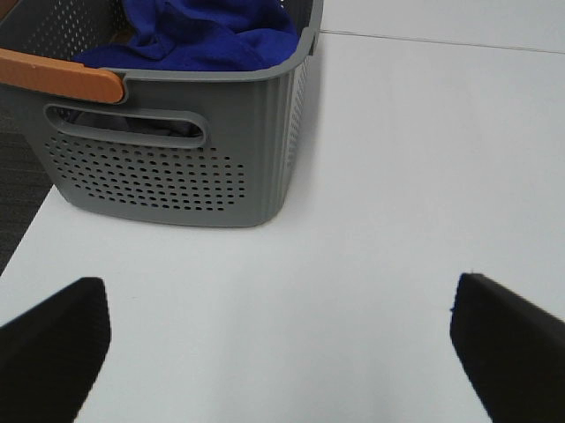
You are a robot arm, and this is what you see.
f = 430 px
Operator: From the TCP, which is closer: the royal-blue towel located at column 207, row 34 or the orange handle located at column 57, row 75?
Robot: The orange handle is nearest.
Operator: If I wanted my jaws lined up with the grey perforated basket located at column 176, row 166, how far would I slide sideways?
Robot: Best guess: 82 millimeters left.
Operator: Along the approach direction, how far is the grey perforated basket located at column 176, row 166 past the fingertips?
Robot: 241 millimeters in the pointing direction.
